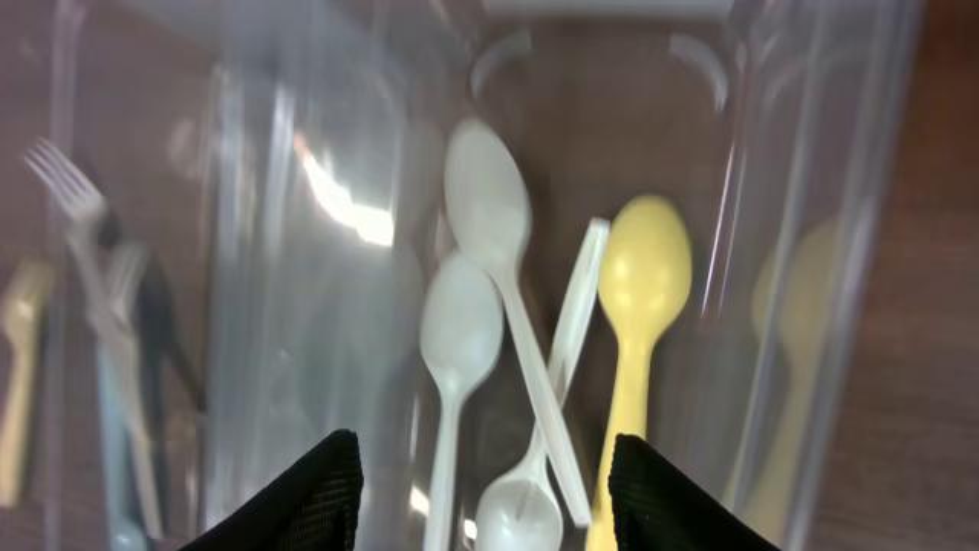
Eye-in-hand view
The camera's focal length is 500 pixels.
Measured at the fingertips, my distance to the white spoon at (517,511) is 13.6 centimeters.
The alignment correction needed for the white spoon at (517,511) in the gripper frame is 1.4 centimeters right and 11.0 centimeters down.
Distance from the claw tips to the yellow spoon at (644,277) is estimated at 11.5 centimeters.
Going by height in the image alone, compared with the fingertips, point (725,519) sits lower.
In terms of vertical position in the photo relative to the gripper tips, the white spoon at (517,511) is further down.
